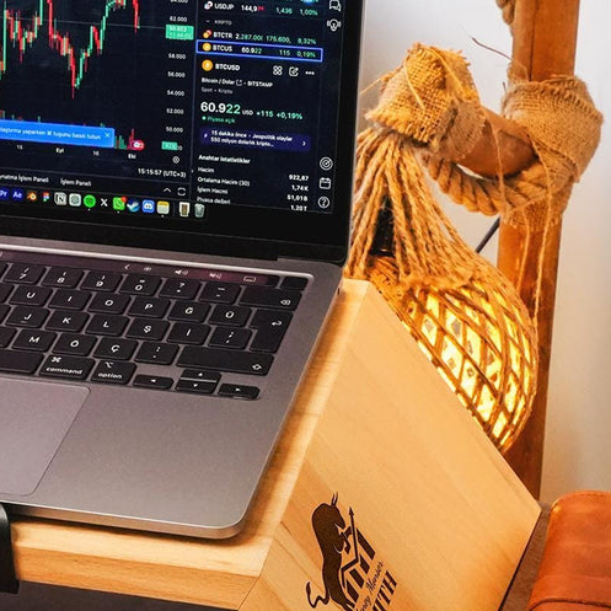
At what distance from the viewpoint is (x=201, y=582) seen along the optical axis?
2.38 feet

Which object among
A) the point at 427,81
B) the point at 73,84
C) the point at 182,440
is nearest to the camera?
the point at 182,440

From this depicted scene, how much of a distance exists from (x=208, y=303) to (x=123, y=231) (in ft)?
0.28

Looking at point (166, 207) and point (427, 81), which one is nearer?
point (166, 207)

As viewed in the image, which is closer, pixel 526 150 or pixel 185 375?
pixel 185 375

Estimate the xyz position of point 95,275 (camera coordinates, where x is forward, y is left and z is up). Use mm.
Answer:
(930, 122, 17)

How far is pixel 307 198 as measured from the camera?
932 mm

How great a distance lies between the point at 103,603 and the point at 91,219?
0.75ft

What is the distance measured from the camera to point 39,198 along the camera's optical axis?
96 centimetres

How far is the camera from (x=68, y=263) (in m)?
0.94

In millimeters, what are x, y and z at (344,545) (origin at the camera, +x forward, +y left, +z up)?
(788, -20, -118)

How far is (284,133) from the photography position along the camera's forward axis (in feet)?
3.03

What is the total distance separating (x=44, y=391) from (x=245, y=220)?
0.57ft

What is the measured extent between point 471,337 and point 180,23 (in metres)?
0.38

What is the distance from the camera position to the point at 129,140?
95cm

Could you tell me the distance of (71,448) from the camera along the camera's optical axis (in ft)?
2.60

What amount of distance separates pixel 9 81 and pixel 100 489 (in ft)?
0.98

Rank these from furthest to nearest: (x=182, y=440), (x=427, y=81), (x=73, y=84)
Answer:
(x=427, y=81) > (x=73, y=84) > (x=182, y=440)

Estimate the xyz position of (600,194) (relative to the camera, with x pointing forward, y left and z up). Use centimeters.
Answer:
(142, -25, 9)

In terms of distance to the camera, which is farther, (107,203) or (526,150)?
(526,150)

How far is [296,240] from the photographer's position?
3.08ft

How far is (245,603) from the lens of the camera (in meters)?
0.72

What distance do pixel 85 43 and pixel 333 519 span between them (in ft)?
1.07
